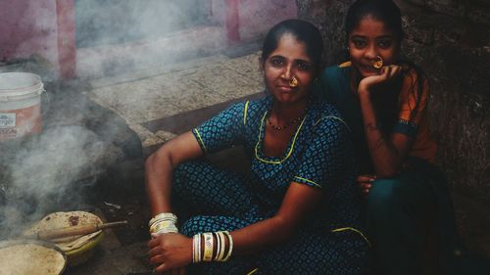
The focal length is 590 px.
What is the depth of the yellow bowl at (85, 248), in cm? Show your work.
Edge pixels: (66, 256), (104, 233)
Actual span ≈ 27.5 cm
Apparent span = √((104 − 66)² + (256 − 233)²) = 44 px
Distance = focal length × actual span / apparent span = 590 × 27.5 / 44 = 368.8 cm
